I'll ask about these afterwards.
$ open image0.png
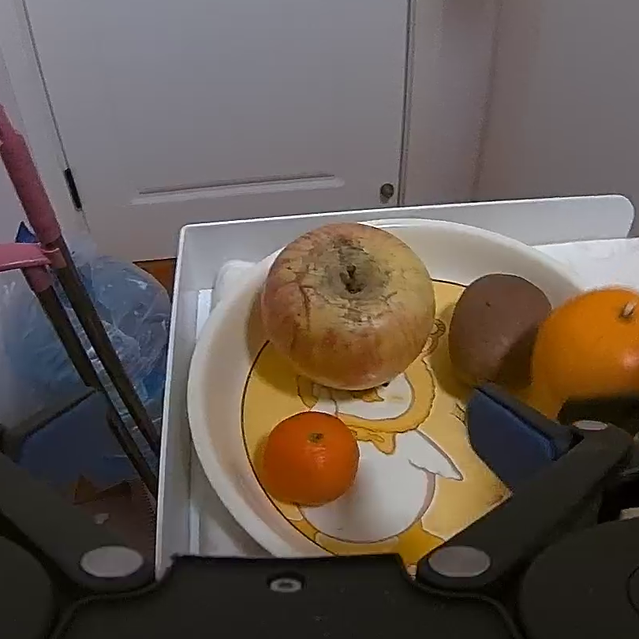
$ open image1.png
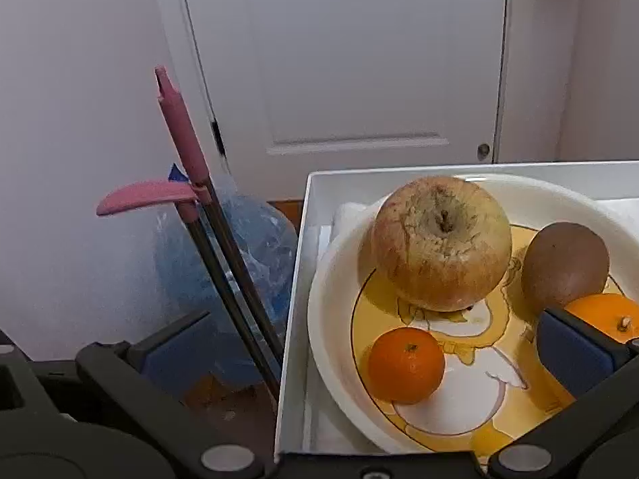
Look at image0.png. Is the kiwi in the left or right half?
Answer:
right
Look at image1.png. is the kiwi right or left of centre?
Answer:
right
